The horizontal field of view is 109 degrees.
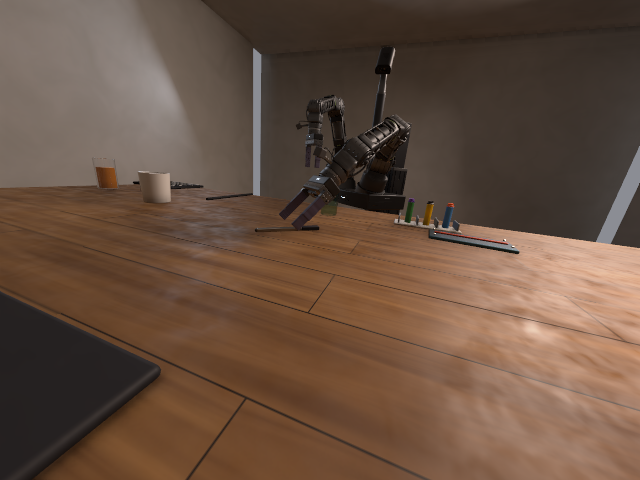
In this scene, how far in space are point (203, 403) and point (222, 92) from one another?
157.48 inches

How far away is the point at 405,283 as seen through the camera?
1.257 ft

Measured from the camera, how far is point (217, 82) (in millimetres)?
3142

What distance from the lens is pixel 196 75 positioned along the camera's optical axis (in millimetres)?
2835

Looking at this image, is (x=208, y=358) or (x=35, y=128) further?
(x=35, y=128)

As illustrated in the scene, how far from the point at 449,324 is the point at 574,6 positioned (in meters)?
3.995

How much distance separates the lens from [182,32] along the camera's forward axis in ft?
8.483

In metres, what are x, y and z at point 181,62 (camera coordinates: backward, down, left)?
(-2.634, -2.027, 1.582)

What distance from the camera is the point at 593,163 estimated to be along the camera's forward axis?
2.889m

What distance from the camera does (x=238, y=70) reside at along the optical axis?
3.456 meters

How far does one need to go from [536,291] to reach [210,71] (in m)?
3.912

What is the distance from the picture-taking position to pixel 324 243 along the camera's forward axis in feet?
1.816

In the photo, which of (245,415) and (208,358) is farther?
(208,358)

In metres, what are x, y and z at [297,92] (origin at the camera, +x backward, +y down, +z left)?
(-3.891, -2.488, 0.380)

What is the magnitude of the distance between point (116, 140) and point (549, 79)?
4906mm

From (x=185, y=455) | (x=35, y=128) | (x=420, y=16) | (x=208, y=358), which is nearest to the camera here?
(x=185, y=455)

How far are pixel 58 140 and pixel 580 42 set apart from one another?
17.650ft

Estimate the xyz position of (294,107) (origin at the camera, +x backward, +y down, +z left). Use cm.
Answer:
(-396.9, -228.0, 43.9)

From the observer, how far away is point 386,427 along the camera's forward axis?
0.162m

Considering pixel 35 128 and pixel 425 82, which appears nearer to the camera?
pixel 35 128

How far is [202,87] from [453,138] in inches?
136.67

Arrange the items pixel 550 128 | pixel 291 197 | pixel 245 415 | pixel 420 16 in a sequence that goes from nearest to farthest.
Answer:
pixel 245 415 → pixel 420 16 → pixel 550 128 → pixel 291 197

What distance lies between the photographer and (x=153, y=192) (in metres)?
0.821
